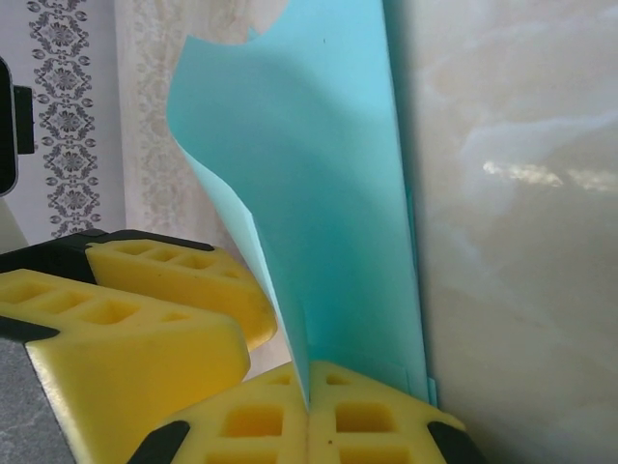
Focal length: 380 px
sideways and up-down gripper shift to the creased turquoise paper at pixel (282, 120): left by 1 centimeter, then up by 6 centimeters
axial distance tip to the creased turquoise paper at pixel (282, 120): 4 centimeters
